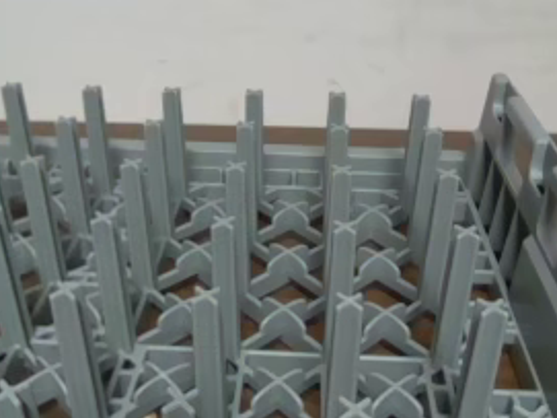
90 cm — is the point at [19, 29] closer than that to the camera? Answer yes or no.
yes
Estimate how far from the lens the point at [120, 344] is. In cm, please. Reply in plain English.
From the lens, the point at [120, 344] is about 32.3 cm away.
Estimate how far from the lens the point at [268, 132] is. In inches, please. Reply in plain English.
Measured from the camera, the point at [268, 132] is 23.7 in away.
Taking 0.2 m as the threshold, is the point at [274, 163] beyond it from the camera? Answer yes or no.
yes
